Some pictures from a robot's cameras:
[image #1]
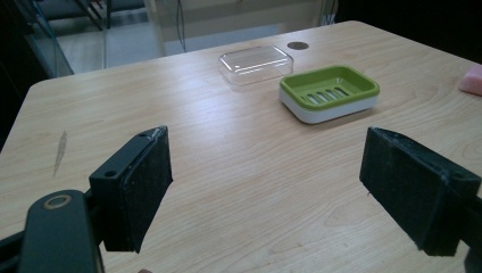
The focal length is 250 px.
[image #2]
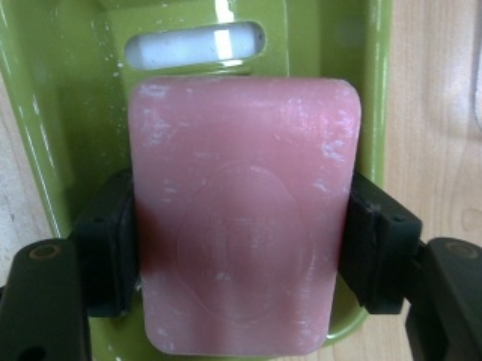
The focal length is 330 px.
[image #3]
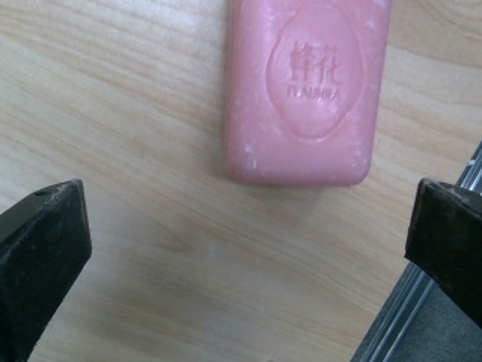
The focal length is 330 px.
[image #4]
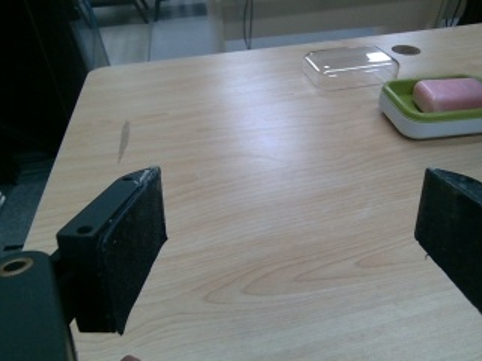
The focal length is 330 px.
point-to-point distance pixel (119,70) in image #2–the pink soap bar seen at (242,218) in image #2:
6.4cm
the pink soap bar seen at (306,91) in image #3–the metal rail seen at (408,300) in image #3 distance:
104.7cm
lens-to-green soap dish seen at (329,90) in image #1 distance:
39.7cm
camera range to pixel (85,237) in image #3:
8.9cm
